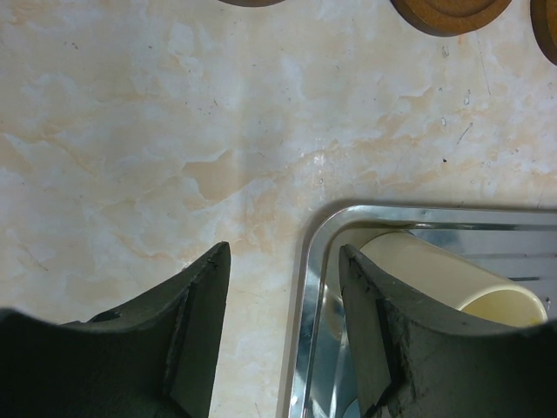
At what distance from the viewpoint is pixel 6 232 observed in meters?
0.19

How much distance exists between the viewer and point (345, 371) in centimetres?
27.7

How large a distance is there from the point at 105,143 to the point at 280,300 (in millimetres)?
151

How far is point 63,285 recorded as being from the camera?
0.658ft

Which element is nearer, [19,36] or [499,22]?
[19,36]

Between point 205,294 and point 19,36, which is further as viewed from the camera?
point 19,36

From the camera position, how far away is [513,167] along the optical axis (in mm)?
273

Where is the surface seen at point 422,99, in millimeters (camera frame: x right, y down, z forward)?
(97, -77, 236)

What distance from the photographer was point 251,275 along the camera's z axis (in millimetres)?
233

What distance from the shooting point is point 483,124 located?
0.26m

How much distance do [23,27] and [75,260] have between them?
0.409ft

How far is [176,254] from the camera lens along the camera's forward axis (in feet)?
0.71

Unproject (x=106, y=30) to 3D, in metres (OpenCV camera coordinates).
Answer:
(-0.092, -0.093, 0.176)

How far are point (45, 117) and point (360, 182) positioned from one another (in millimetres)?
192

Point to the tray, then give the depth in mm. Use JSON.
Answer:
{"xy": [305, 305], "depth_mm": 241}

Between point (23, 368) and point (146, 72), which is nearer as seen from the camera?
point (23, 368)

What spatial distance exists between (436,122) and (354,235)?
0.330 feet

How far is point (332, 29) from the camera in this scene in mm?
207
